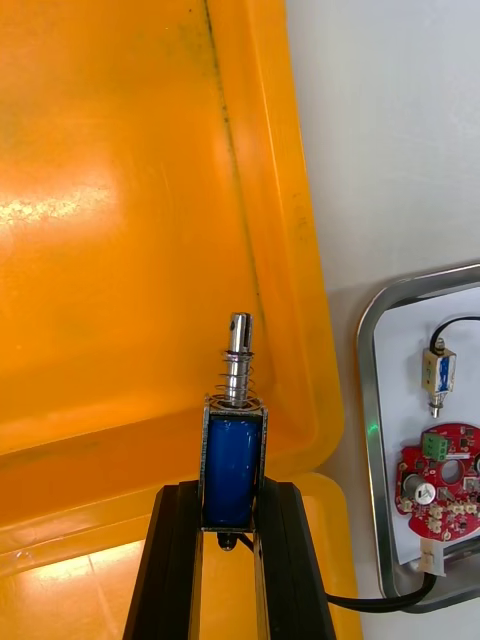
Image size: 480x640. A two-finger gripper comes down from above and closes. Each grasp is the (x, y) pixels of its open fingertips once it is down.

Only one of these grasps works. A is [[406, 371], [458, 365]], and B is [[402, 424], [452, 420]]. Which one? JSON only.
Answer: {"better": "A", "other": "slips"}

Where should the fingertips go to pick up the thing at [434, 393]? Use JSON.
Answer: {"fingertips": [[407, 368], [457, 364]]}

